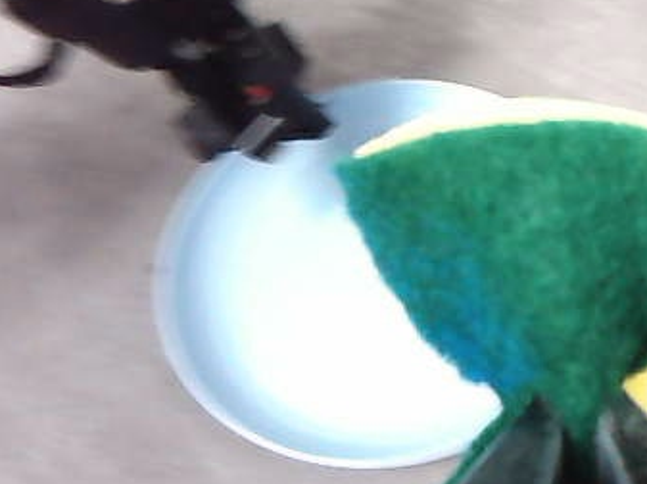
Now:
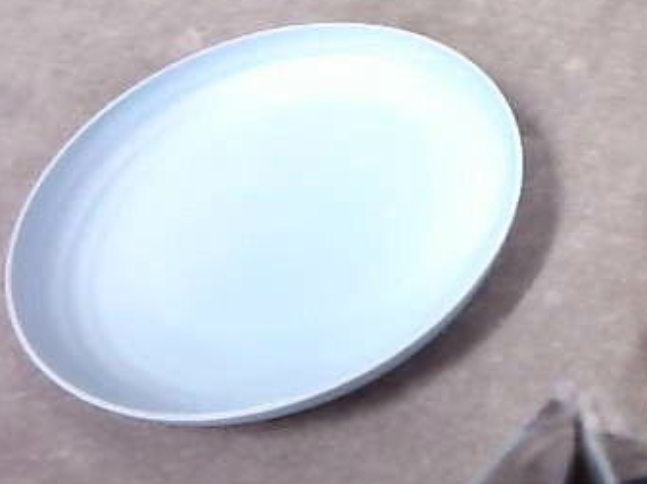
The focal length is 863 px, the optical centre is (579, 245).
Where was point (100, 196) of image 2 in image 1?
[240, 223]
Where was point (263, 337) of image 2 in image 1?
[383, 376]
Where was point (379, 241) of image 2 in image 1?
hidden
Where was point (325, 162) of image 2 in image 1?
hidden
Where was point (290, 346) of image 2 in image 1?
[406, 388]
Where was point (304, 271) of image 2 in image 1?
hidden
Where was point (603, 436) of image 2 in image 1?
on the gripper
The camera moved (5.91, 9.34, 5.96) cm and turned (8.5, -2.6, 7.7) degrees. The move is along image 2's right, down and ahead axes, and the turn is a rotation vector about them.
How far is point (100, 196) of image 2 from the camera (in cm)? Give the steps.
In image 1: (240, 223)
Lens distortion: small
With the camera's turn undone = (240, 223) rotated by (-8.5, 2.6, -7.7) degrees = (290, 393)
Shift in y = 393 - 196 = 197 px
Pixels from centre = 393 - 245 = 148 px
Depth = (focal length · move down - pixels from centre · move ahead) / shift = (863 · 9.34 - 148 · 5.96) / 197 = (8060.42 - 882.08) / 197 = 7178.34 / 197 = 36.4 cm
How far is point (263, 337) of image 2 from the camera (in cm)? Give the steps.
In image 1: (383, 376)
Lens distortion: small
With the camera's turn undone = (383, 376) rotated by (-8.5, 2.6, -7.7) degrees = (446, 532)
Shift in y = 532 - 337 = 195 px
Pixels from centre = 532 - 245 = 287 px
Depth = (focal length · move down - pixels from centre · move ahead) / shift = (863 · 9.34 - 287 · 5.96) / 195 = (8060.42 - 1710.52) / 195 = 6349.9 / 195 = 32.6 cm
